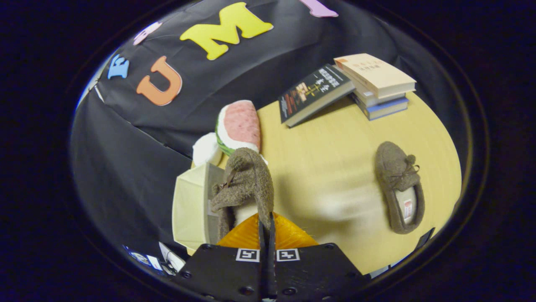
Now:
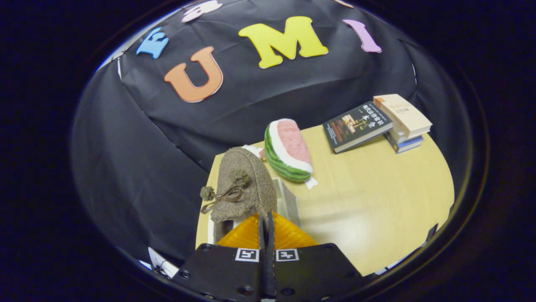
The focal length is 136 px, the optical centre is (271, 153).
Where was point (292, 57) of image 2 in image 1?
[236, 41]
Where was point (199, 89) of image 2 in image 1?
[166, 92]
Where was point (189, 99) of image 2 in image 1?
[161, 103]
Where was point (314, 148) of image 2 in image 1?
[269, 126]
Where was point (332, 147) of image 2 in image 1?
[283, 120]
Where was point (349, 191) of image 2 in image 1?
[299, 171]
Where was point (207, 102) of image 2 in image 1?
[175, 102]
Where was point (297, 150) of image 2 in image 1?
[237, 131]
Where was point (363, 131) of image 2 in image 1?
[315, 97]
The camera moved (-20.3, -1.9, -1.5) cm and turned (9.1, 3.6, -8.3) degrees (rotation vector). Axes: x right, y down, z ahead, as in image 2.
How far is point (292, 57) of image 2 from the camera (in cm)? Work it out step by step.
In image 1: (236, 41)
Lens distortion: too large to triangulate
Depth by eye ≈ 46.2 cm
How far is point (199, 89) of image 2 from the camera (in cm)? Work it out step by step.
In image 1: (166, 92)
Lens distortion: too large to triangulate
Depth by eye ≈ 55.9 cm
